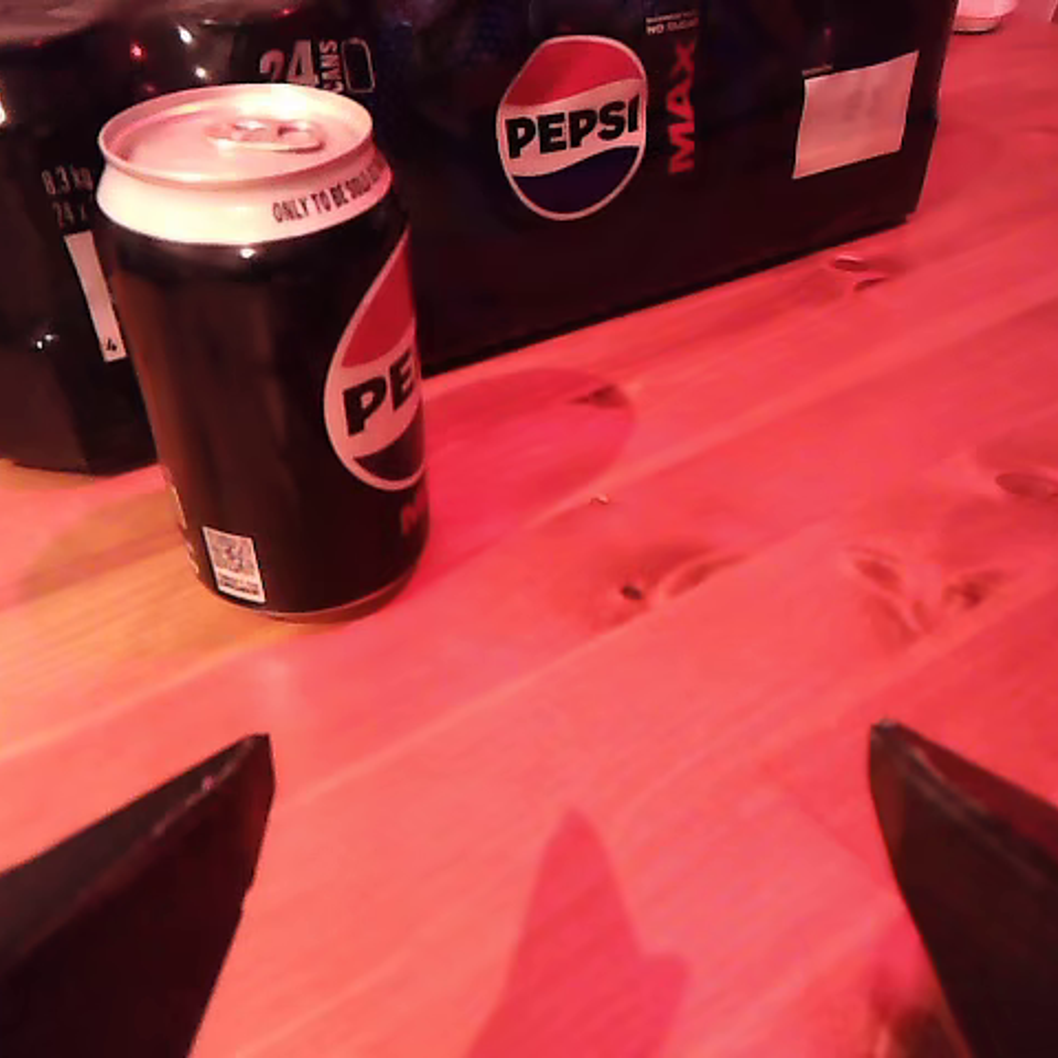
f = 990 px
Work out how far the standing can is from the camera's viewpoint. No need to be exact. -> about 20 centimetres
